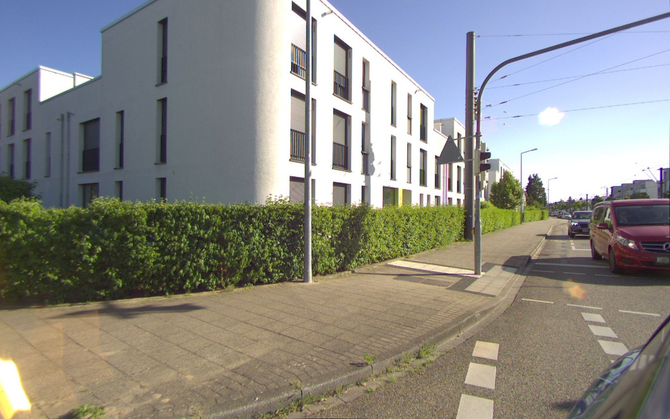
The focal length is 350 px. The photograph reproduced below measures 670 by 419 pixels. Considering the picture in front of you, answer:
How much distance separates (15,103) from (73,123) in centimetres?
902

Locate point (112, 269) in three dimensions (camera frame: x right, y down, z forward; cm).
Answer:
(-335, 95, 533)

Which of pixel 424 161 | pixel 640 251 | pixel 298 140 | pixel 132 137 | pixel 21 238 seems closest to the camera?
pixel 21 238

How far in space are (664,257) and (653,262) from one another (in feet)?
0.79

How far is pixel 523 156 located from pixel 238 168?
40.3 meters

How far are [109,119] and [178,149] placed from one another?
17.7 ft

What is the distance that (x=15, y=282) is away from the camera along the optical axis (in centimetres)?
526

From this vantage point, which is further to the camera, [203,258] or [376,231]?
[376,231]

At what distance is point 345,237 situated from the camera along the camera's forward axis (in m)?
7.91

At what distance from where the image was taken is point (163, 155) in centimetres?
1306

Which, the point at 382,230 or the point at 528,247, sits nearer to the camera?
the point at 382,230

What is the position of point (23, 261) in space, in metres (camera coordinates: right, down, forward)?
(-4.45, 0.78, 5.03)

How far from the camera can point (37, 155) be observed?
19811 millimetres

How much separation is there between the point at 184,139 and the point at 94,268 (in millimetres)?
7689

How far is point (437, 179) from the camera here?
2563 cm

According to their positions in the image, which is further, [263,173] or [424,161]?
[424,161]

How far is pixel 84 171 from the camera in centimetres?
1640

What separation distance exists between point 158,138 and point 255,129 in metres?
4.79

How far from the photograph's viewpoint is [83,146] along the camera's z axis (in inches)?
666

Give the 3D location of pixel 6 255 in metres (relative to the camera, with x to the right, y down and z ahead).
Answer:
(-4.64, 0.68, 4.96)

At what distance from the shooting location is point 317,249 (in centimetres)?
713

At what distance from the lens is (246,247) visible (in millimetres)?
6076

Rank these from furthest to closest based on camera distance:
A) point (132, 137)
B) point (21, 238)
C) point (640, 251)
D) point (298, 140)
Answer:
1. point (132, 137)
2. point (298, 140)
3. point (640, 251)
4. point (21, 238)
